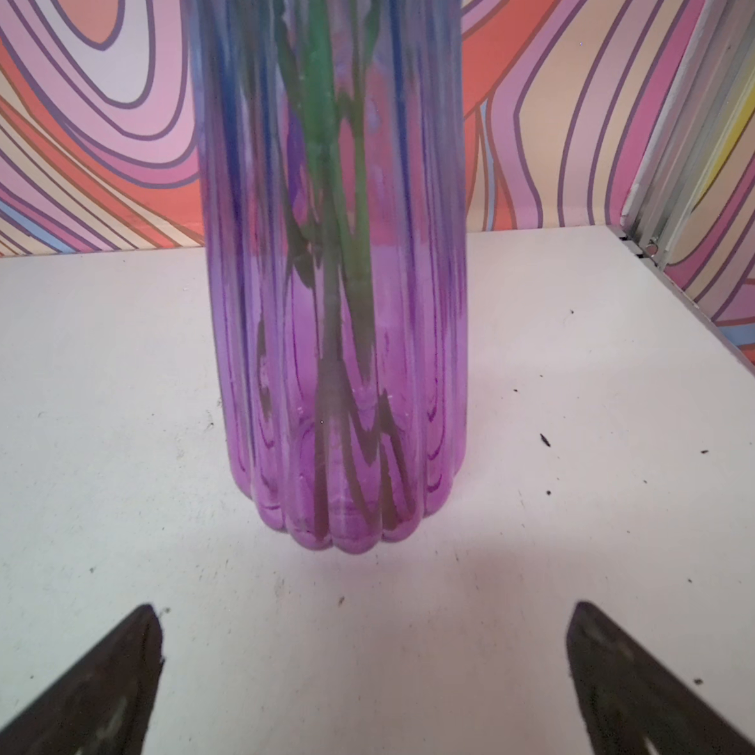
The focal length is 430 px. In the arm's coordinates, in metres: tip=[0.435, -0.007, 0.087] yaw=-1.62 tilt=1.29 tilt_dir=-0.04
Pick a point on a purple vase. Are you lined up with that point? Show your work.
Purple vase: pixel (319, 397)
Where the gripper would land if lowered vertically: (358, 716)
Gap right in the image ≈ -0.011 m
Gap up in the image ≈ 0.067 m
Image right, in the arm's axes = (cos(yaw), sin(yaw)) = (cos(-1.62), sin(-1.62)) = (-0.049, -0.999)
Image up, in the arm's axes = (-sin(yaw), cos(yaw)) = (0.999, -0.049)
Move = gap right × image right + gap up × image up = -0.011 × (-0.049, -0.999) + 0.067 × (0.999, -0.049) = (0.067, 0.008) m
Target = tip + move = (0.435, -0.007) + (0.067, 0.008) = (0.502, 0.001) m
Distance to move = √(0.067² + 0.008²) = 0.067 m
Lined up (within 0.02 m)? 0.067 ≥ 0.02, so no
